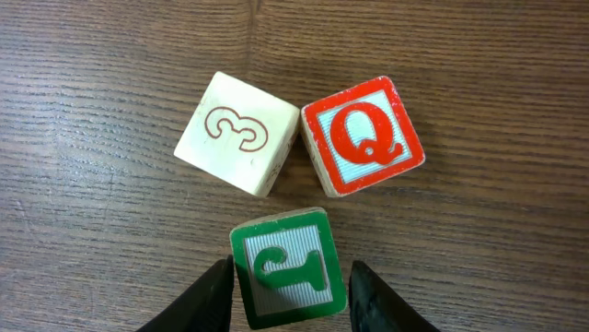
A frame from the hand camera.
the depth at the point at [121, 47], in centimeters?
about 12.6 cm
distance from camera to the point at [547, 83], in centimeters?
about 12.1 cm
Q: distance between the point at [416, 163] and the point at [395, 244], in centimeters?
about 4.2 cm
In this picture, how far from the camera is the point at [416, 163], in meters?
about 0.089 m
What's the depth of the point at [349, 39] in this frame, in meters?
about 0.125 m
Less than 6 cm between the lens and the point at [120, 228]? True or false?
false
